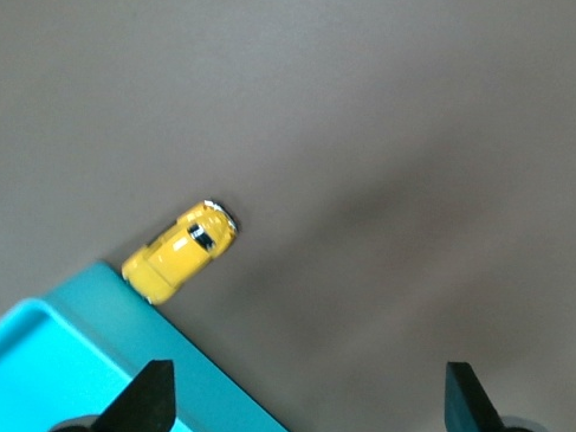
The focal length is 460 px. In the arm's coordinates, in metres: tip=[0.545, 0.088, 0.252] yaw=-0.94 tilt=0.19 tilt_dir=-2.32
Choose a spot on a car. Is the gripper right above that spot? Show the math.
Car: pixel (179, 250)
Going straight down, the gripper lands at: (318, 188)
Error right in the image: about -0.117 m
Error up in the image: about -0.042 m
Image right, in the arm's axes = (cos(yaw), sin(yaw)) = (cos(-0.94), sin(-0.94)) = (0.590, -0.808)
Image up, in the arm's axes = (-sin(yaw), cos(yaw)) = (0.808, 0.590)
Move = error right * image right + error up * image up = -0.117 * (0.590, -0.808) + (-0.042) * (0.808, 0.590) = (-0.103, 0.070) m
Goal = tip + move = (0.545, 0.088) + (-0.103, 0.070) = (0.442, 0.158) m
Length of the move = sqrt((-0.103)^2 + 0.070^2) = 0.125 m
Lined up (within 0.02 m)? 0.125 >= 0.02, so no
